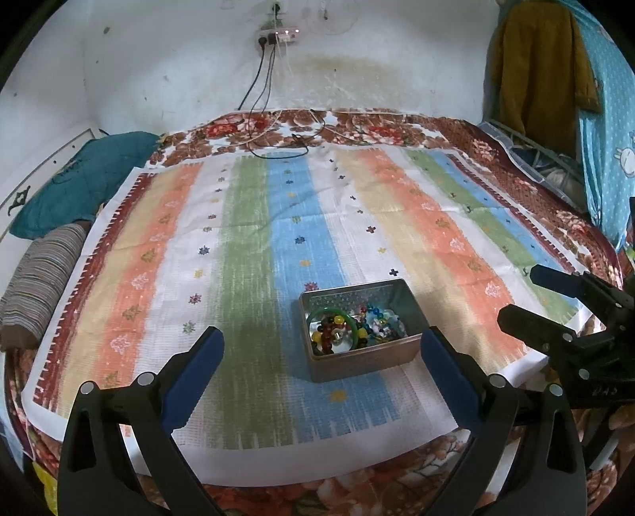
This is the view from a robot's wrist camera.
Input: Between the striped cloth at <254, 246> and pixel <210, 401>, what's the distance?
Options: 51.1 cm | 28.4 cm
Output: 28.4 cm
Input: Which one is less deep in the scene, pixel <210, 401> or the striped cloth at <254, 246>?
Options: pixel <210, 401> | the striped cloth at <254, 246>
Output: pixel <210, 401>
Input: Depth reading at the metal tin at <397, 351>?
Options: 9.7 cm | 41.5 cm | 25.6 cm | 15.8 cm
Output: 25.6 cm
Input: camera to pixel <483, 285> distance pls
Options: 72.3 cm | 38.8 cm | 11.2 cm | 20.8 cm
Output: 38.8 cm
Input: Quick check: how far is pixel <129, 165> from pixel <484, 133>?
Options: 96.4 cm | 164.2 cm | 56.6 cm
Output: 164.2 cm
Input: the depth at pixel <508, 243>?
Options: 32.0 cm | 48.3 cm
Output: 48.3 cm
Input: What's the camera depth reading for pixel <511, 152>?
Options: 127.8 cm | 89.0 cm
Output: 89.0 cm
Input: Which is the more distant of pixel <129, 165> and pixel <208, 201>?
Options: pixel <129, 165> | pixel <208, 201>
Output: pixel <129, 165>
